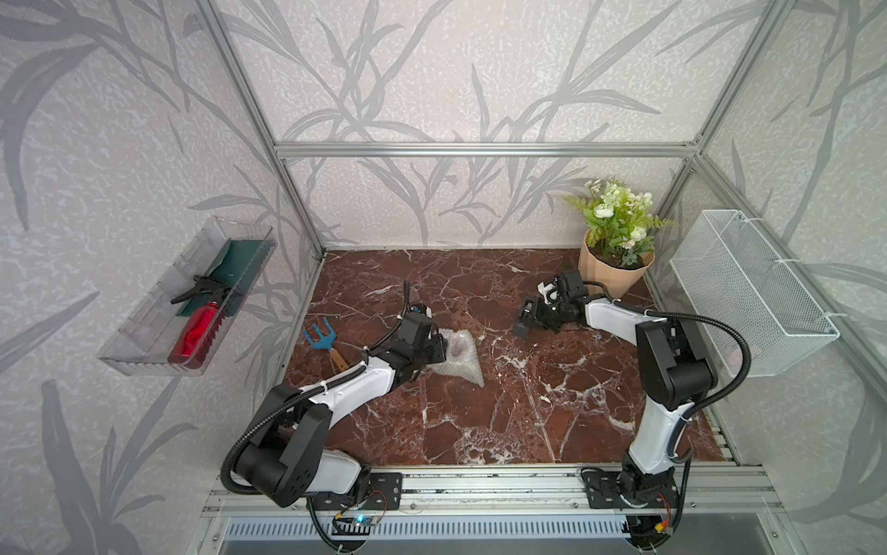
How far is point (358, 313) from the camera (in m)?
1.06
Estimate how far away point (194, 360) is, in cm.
55.4
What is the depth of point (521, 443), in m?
0.82
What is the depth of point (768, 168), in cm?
76.9
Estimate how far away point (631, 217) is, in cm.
86.7
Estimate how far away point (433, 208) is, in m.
1.14
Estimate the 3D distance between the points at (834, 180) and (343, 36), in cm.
104.1
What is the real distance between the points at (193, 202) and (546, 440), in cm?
94.6
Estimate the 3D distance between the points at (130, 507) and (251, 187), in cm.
70.5
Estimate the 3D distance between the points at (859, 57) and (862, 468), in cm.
71.2
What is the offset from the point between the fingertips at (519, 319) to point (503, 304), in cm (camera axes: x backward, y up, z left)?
-9.7, 3.7, 3.8
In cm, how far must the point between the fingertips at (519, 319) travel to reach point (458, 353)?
21.0
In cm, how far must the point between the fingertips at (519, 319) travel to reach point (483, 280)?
21.9
